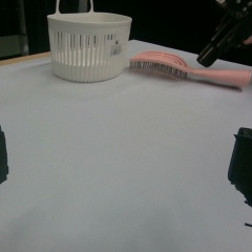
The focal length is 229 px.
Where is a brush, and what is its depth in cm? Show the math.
Position in the image: (183, 68)
Edges: (134, 57), (249, 82)
Apparent size = √((249 - 134)² + (82 - 57)²) = 118 px
Real size ≈ 21.7 cm
Depth = focal length × real size / apparent size = 229 × 21.7 / 118 = 42.1 cm
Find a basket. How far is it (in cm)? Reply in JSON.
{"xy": [89, 44], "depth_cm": 37.0}
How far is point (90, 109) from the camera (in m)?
0.33
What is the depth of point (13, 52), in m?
1.88
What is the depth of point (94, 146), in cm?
25.6
